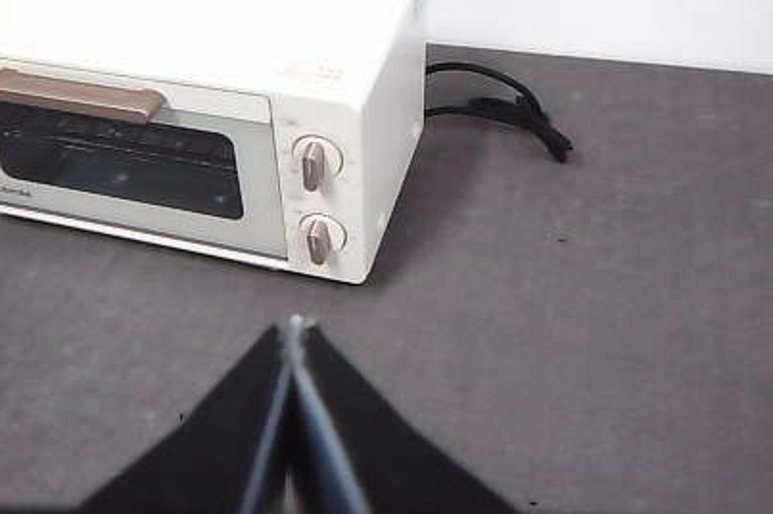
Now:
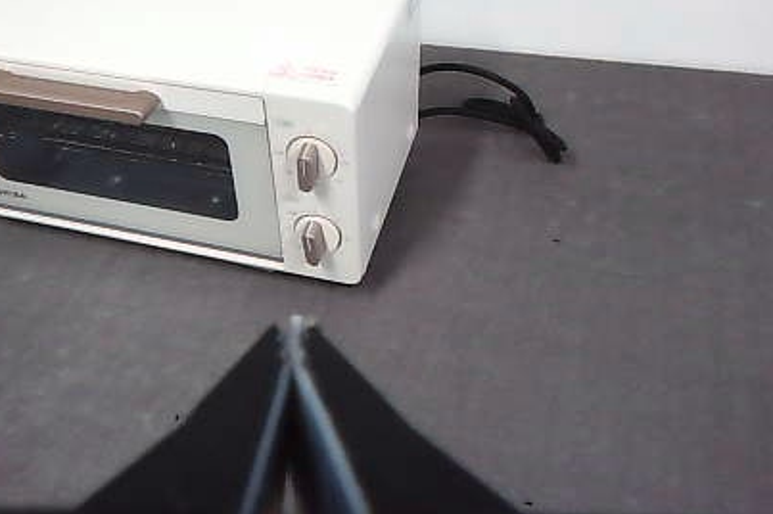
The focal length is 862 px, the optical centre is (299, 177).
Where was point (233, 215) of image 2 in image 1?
[237, 214]
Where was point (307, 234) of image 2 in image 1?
[313, 233]
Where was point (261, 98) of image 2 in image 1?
[267, 97]
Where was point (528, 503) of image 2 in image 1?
[532, 503]
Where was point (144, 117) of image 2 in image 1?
[150, 116]
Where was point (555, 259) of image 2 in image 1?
[560, 259]
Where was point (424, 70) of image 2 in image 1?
[430, 69]
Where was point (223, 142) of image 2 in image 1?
[228, 141]
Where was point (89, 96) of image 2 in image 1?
[94, 95]
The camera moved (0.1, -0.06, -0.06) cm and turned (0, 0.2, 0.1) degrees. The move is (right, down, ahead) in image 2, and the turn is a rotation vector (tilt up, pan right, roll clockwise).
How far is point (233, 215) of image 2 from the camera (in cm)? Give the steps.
In image 1: (237, 214)
Lens distortion: small
With the camera's turn undone = (237, 214) rotated by (0, -0.2, -0.1) degrees = (234, 214)
Shift in x = 234 - 233 = 1 px, too small to triangulate
Depth by eye: about 67.1 cm
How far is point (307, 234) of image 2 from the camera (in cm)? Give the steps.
In image 1: (313, 233)
Lens distortion: small
With the camera's turn undone = (313, 233) rotated by (0, -0.2, -0.1) degrees = (310, 233)
Shift in x = 310 - 307 = 3 px, too small to triangulate
Depth by eye: about 64.2 cm
